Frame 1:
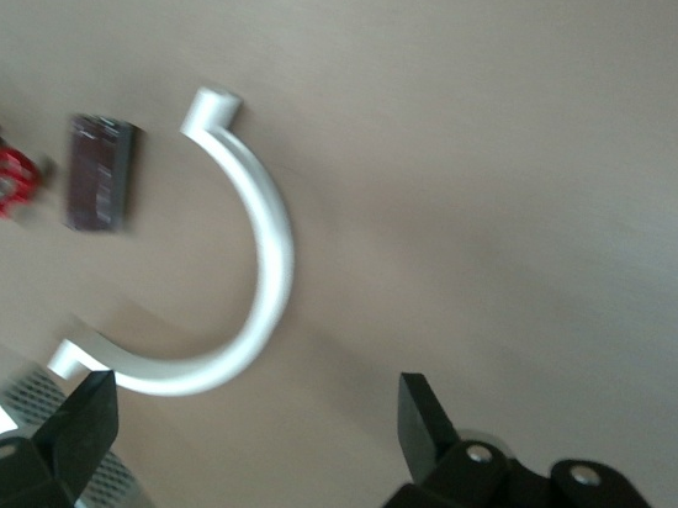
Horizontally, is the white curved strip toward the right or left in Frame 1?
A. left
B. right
A
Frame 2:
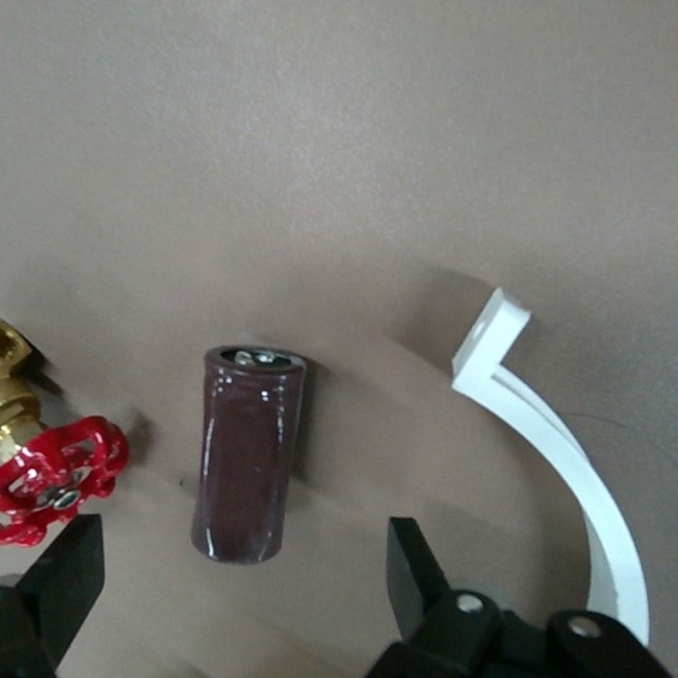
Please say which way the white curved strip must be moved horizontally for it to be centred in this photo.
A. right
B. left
B
